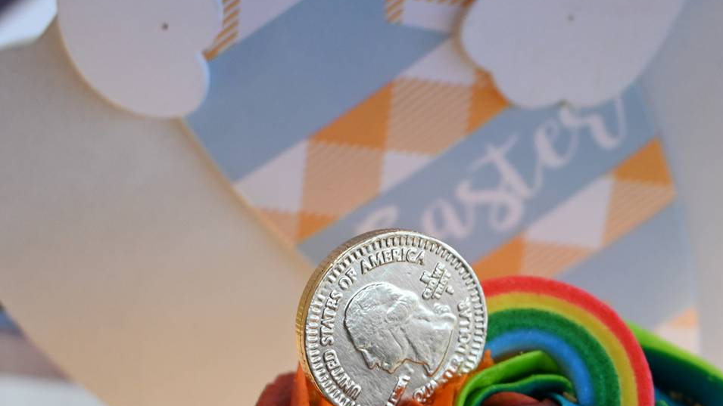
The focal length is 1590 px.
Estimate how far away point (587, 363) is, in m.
0.23
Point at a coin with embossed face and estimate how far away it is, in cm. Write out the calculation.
Location: (389, 322)
Edges: (311, 376), (468, 263)
Size in the image = sqrt((468 - 311)^2 + (376 - 263)^2) = 193 px
True size: about 2.7 cm
Distance from the camera = focal length * true size / size in the image = 1590 * 2.7 / 193 = 22.2 cm
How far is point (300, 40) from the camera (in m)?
0.25
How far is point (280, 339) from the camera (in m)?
0.28
